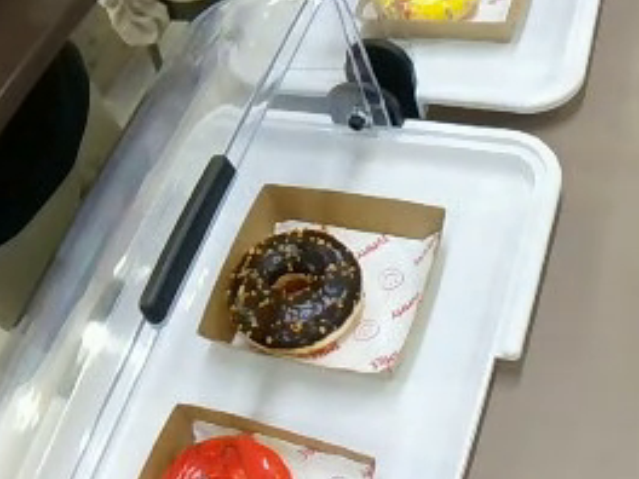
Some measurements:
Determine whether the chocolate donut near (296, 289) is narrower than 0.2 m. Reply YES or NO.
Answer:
YES
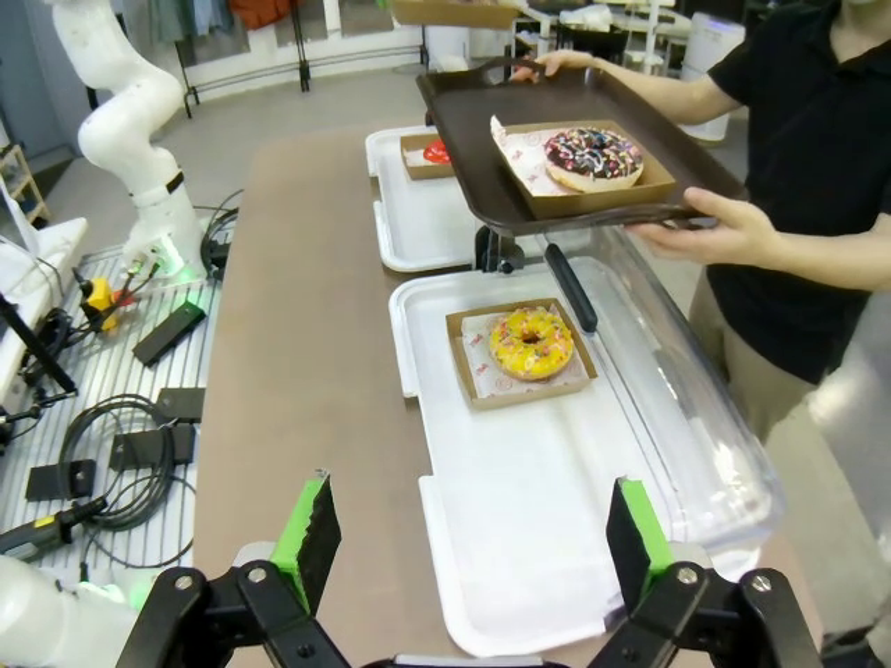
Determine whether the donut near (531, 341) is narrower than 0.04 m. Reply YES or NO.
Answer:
NO
